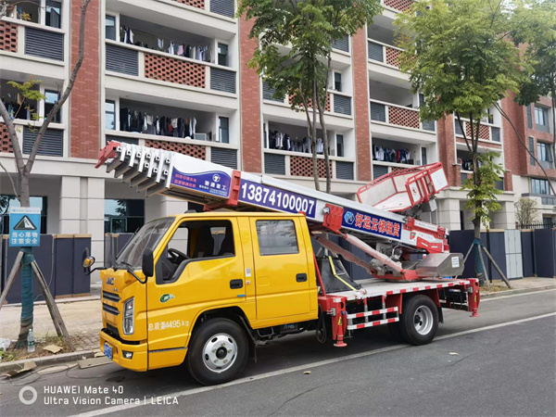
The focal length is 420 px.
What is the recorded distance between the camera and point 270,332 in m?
5.84

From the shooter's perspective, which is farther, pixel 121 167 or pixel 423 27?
pixel 423 27

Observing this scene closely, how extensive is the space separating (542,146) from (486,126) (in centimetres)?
1257

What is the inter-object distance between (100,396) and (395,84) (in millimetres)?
20689

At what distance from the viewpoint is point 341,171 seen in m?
18.6

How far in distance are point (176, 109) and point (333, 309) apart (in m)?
12.6

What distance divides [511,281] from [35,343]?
15.9 m

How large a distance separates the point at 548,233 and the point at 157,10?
1707 cm

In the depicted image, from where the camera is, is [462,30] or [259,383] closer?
[259,383]

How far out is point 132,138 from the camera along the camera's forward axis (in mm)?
14039

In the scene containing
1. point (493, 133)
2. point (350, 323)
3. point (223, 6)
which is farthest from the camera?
point (493, 133)

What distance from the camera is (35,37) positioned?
12.9m

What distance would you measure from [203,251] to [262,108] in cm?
1193

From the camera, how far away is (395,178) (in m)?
9.14

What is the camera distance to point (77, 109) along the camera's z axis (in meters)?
13.3

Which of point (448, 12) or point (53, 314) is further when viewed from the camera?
point (448, 12)

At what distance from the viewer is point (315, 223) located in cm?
710

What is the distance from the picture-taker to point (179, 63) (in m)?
15.1

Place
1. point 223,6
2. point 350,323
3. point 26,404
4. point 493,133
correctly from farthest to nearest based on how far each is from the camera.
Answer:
point 493,133
point 223,6
point 350,323
point 26,404

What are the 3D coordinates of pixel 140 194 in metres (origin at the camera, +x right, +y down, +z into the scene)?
(-5.15, -0.54, 15.88)

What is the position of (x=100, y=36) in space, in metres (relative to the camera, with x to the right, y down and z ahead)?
(-5.83, -5.64, 13.92)

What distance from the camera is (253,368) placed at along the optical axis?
6.05m

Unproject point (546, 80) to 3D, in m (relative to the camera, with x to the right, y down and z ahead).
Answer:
(10.09, -4.83, 15.95)
